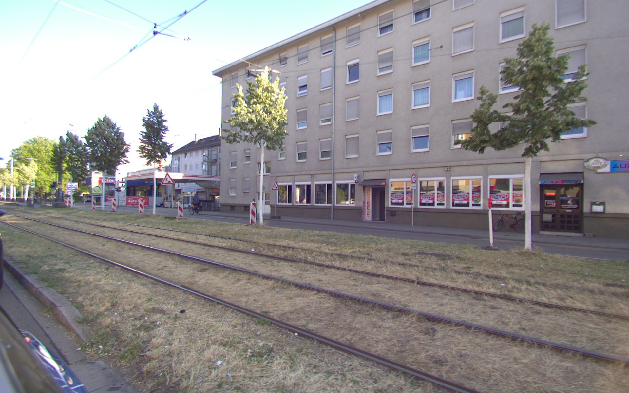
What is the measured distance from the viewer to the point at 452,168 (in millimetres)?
19406

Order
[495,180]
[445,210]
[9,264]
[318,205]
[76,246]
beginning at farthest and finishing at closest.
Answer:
[318,205] → [495,180] → [445,210] → [76,246] → [9,264]

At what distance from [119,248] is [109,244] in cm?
92

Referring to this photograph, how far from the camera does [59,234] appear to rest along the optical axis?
11836mm

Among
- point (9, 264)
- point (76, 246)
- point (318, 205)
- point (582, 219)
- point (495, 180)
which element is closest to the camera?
point (9, 264)

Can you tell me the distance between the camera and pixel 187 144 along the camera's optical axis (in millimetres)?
75370

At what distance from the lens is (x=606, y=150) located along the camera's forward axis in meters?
14.9

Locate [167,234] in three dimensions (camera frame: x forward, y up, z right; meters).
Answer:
(12.39, -1.44, -5.39)

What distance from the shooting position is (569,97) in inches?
318

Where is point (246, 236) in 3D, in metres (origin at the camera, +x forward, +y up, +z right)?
(11.90, -1.44, -2.29)

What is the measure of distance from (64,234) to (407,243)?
466 inches

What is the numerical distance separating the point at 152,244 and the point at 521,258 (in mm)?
9437

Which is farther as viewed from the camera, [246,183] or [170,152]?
[246,183]

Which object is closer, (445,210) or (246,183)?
(445,210)

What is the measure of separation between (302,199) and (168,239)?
69.8 feet

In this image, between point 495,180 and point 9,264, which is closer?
point 9,264

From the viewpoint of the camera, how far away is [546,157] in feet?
53.8

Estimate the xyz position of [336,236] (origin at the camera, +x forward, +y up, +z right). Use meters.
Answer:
(11.26, -1.38, 0.92)

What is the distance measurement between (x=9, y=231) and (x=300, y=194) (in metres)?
22.0

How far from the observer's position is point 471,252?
26.6 feet

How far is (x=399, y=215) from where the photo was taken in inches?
846

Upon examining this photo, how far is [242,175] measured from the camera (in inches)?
1263

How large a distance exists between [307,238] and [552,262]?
654cm
